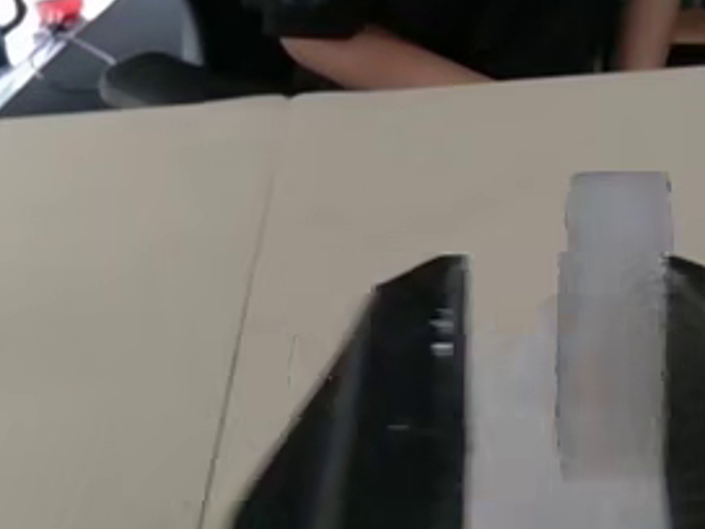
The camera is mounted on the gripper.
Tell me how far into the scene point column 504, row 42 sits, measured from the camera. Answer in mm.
937 millimeters
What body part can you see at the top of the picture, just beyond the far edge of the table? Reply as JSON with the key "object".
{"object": "arm"}
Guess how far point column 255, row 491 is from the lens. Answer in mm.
75 millimeters
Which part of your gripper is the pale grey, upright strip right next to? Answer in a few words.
The right black jaw
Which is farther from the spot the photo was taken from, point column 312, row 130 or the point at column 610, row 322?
point column 312, row 130
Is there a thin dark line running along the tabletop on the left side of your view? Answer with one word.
Yes
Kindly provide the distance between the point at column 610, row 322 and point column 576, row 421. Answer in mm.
10 millimeters
